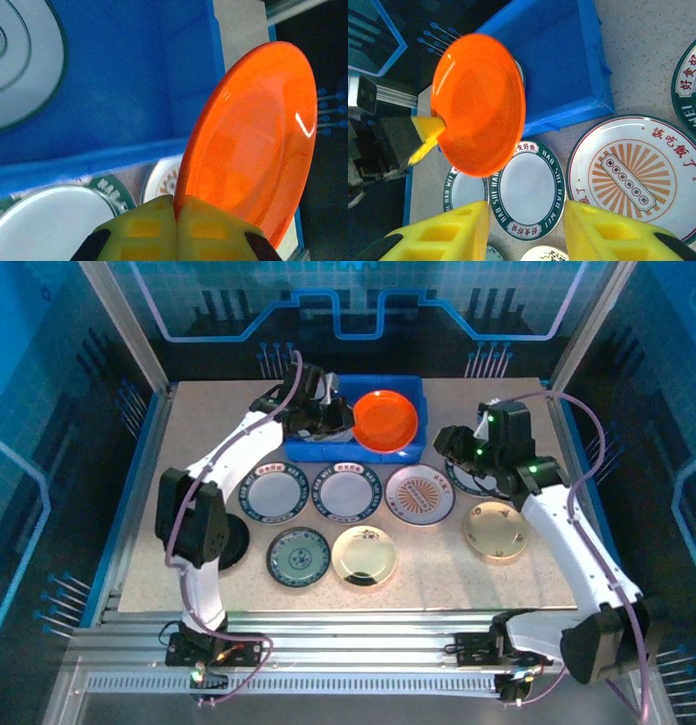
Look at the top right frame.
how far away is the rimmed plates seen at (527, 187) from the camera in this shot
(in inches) 15.8 in, roughly.
